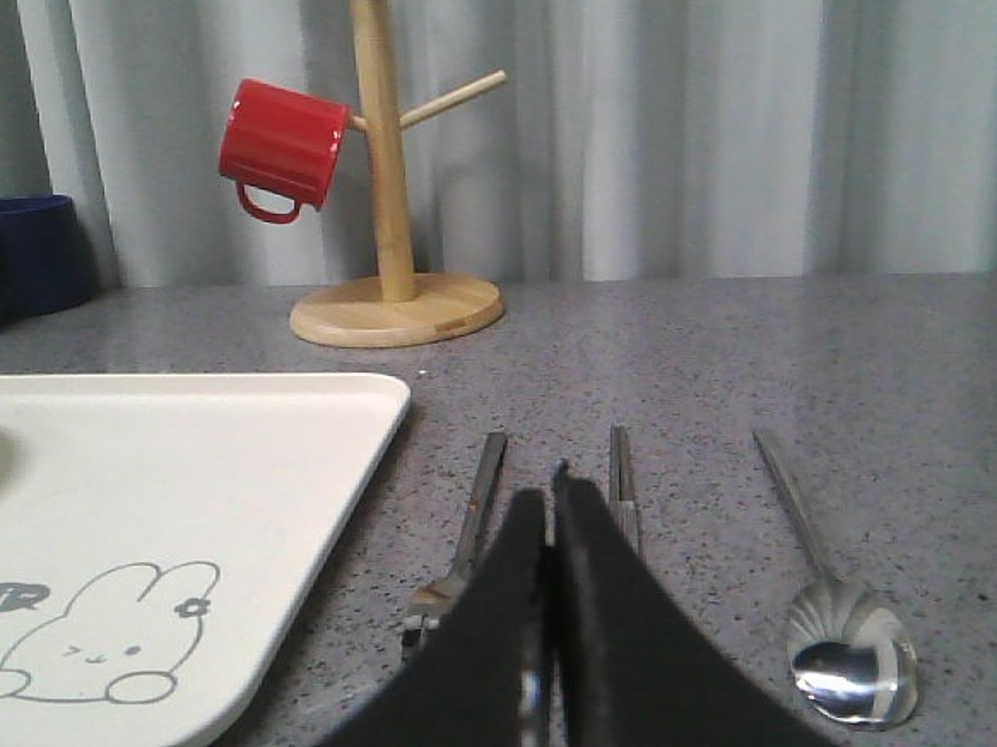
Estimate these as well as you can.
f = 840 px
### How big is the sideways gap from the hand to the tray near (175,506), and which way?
Left: 157 mm

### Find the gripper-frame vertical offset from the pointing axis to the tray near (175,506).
Down: 128 mm

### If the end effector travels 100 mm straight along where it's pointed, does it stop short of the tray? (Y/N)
Y

